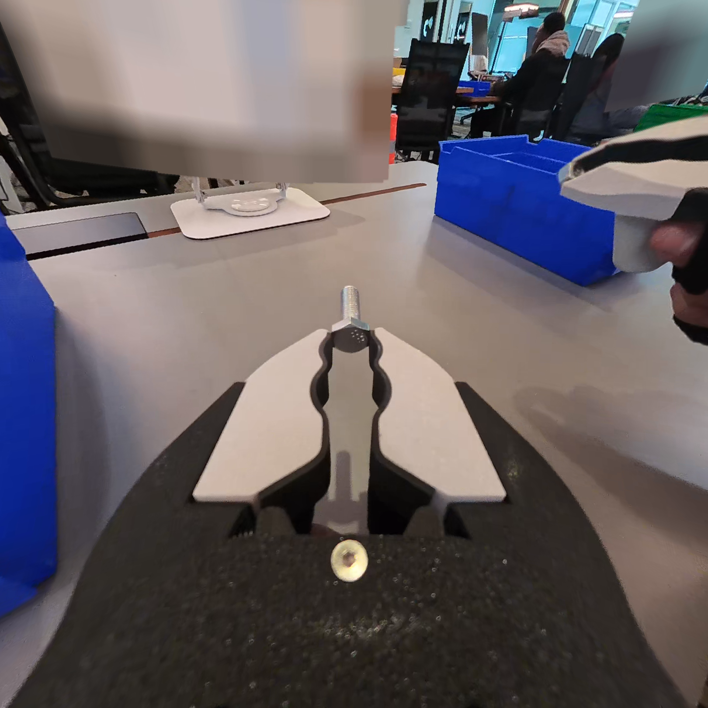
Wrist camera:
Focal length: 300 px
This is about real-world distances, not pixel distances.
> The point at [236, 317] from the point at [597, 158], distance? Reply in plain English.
29.3 centimetres or so.
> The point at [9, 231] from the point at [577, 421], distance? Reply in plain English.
46.6 centimetres or so.
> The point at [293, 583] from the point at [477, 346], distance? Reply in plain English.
26.1 centimetres or so.
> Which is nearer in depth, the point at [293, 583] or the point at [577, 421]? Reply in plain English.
It looks like the point at [293, 583] is nearer.
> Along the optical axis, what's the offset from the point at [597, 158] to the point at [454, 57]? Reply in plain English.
The point at [454, 57] sits 198.8 centimetres further back.
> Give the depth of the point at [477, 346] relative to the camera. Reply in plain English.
It's about 27.3 centimetres away.
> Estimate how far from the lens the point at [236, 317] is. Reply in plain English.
Its depth is about 29.1 centimetres.
